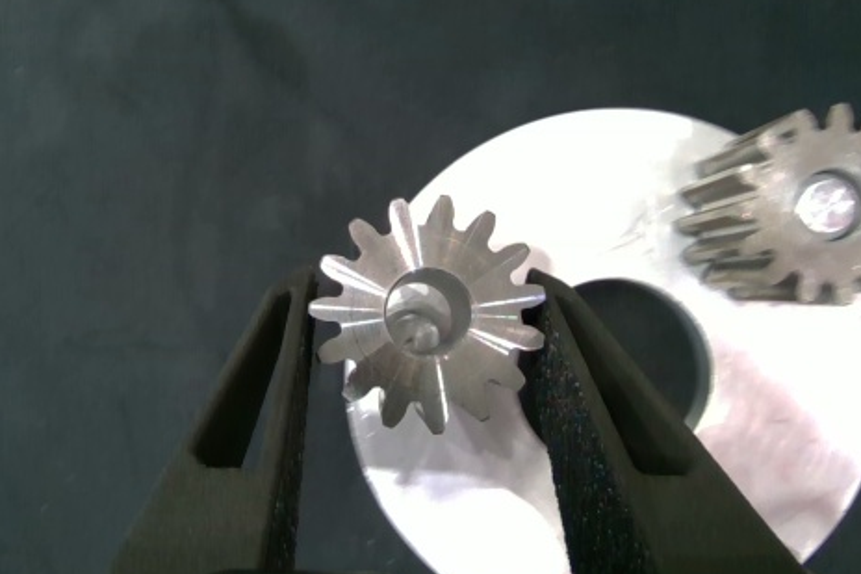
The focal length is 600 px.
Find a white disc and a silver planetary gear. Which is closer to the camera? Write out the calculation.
White disc: pixel (579, 177), depth ≈ 15.6 cm
Silver planetary gear: pixel (431, 301), depth ≈ 11.1 cm
Comparison: 11.1 < 15.6
Closer: silver planetary gear
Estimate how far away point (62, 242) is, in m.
0.168
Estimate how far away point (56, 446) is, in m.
0.170
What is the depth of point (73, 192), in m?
0.167
